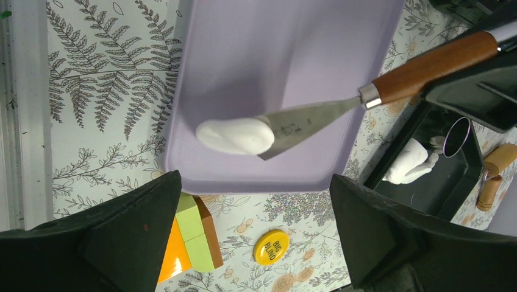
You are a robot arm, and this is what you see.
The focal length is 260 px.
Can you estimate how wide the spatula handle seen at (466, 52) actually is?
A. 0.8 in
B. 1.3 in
A.
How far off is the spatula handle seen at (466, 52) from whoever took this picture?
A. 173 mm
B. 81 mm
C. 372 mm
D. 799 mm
A.
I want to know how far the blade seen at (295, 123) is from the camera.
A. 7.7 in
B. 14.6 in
A.
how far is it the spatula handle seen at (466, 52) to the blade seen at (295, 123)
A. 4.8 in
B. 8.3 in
A.
